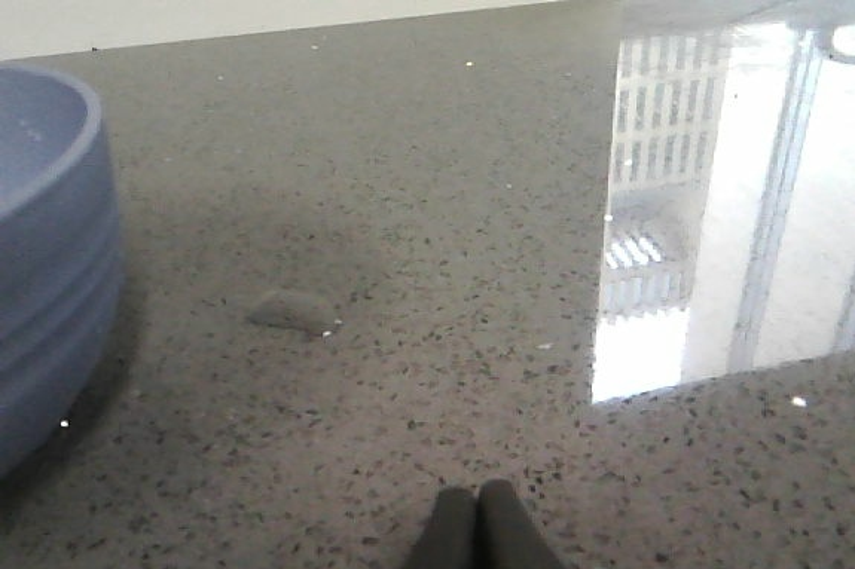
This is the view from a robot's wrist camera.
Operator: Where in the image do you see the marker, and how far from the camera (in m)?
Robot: This image doesn't seem to have a marker in it.
